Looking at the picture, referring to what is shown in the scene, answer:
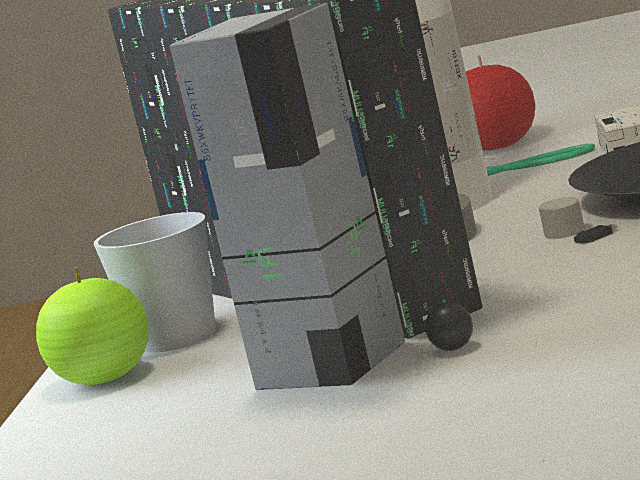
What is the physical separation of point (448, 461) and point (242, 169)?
240 millimetres

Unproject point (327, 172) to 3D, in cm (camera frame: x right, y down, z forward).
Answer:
(0.4, -3.9, 116.3)

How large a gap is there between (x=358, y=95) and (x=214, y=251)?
0.879 ft

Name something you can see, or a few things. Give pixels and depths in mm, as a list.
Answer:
- plug (594, 233): 1355 mm
- ball (449, 326): 1174 mm

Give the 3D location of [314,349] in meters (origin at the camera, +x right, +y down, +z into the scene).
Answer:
(-0.003, 0.064, 1.172)

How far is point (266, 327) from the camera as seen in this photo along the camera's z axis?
3.884 feet

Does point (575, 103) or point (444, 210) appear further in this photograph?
point (575, 103)

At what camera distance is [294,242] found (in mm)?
1156

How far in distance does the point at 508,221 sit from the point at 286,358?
1.095 ft

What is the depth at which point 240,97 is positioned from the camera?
3.748 feet

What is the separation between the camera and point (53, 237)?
457.0 centimetres

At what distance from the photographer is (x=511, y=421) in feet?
3.428

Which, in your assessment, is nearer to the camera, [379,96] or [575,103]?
[379,96]

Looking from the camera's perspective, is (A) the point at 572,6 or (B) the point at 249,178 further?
(A) the point at 572,6

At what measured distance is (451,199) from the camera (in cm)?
124.1

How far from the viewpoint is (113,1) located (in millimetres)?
4431

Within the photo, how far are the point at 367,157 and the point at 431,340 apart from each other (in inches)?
4.65

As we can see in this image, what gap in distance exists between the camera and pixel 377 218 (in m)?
1.218
